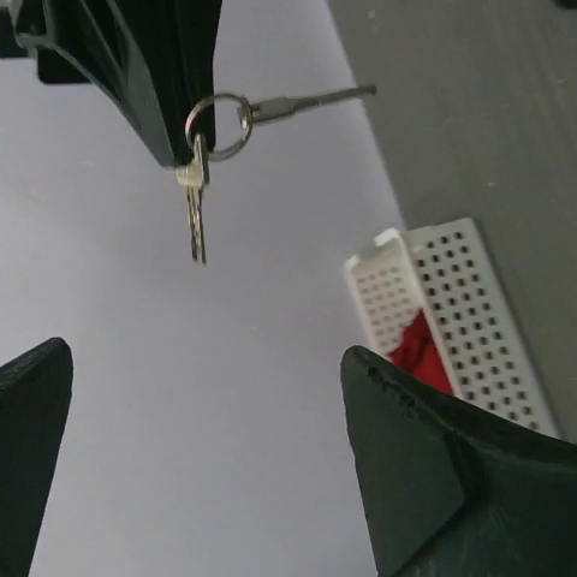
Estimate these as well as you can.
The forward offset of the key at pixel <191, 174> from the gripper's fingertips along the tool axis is 43 mm.
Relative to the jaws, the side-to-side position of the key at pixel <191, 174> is 3 mm left.
